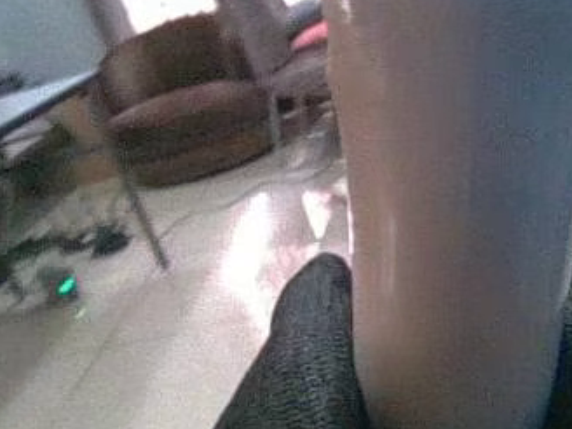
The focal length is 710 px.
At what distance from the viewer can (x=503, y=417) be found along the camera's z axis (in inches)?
2.48

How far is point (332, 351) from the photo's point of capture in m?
0.071

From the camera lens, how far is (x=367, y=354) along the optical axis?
0.215 feet

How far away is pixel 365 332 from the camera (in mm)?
65

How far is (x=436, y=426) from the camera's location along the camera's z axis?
64 millimetres

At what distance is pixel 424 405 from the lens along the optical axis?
0.063 m
